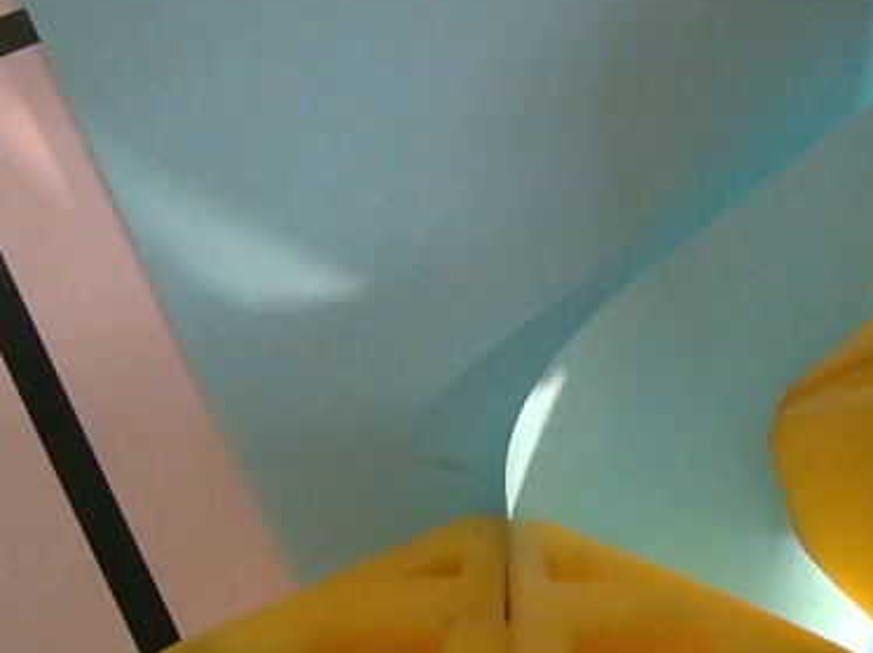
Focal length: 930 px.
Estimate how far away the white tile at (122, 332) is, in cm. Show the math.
Real size: about 1.1 cm
Edge pixels: (57, 364), (163, 314)
Size in the image = sqrt((163 - 57)^2 + (364 - 314)^2) = 117 px
Depth = focal length * real size / size in the image = 930 * 1.1 / 117 = 8.7 cm
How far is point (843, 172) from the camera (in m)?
0.108
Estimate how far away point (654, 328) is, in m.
0.100
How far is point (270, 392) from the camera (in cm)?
9.4
